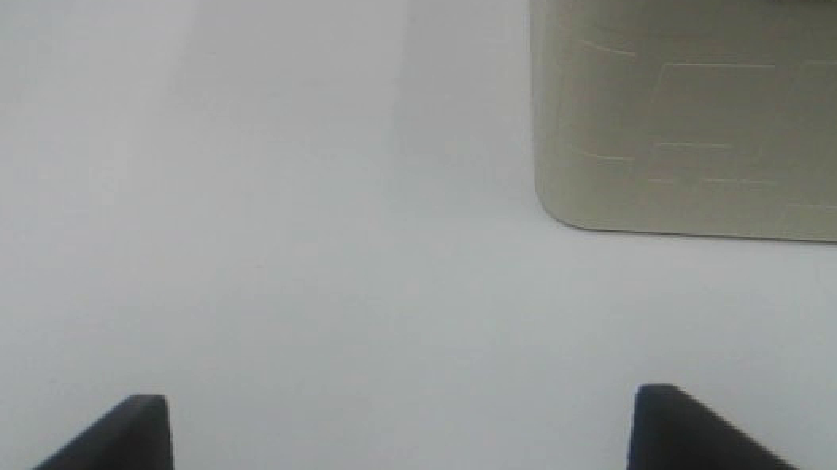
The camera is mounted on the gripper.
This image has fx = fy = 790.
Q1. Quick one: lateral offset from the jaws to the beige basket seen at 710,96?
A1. Right by 0.150 m.

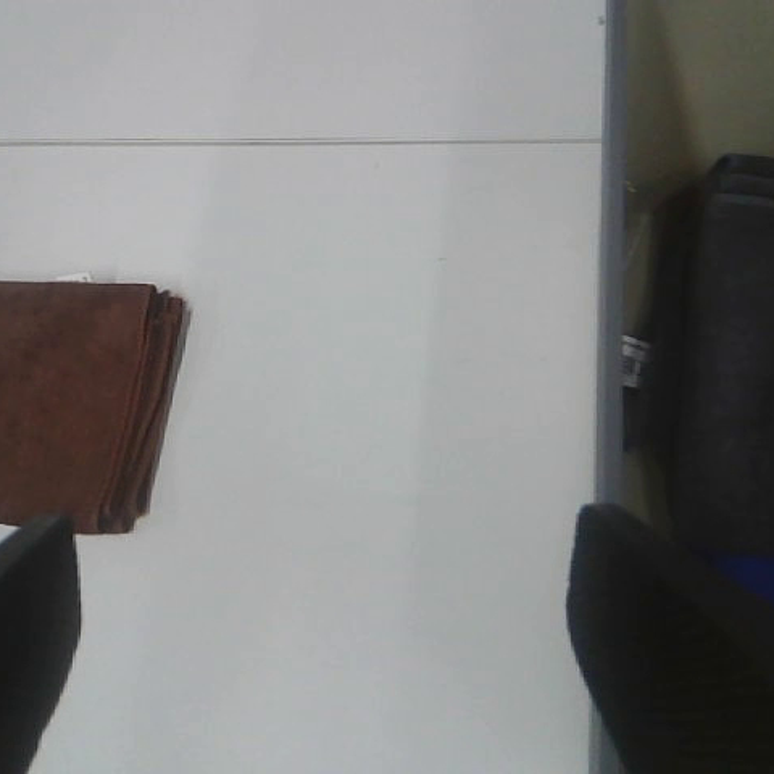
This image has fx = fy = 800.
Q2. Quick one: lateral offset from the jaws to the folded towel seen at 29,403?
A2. Left by 0.166 m.

